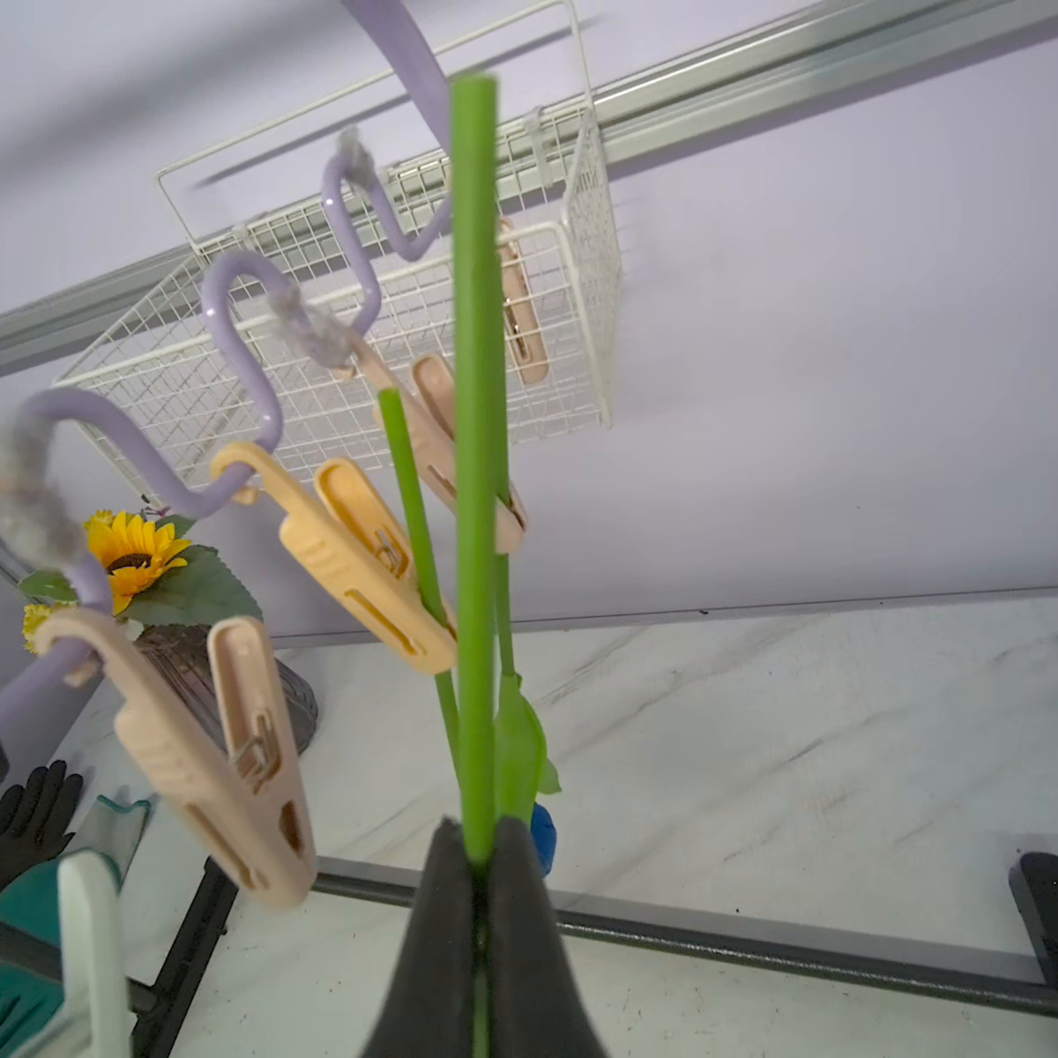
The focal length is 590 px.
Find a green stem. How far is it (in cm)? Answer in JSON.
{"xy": [476, 90], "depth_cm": 5.6}
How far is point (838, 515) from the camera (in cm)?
46.4
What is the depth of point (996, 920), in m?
0.336
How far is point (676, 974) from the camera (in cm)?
36.7
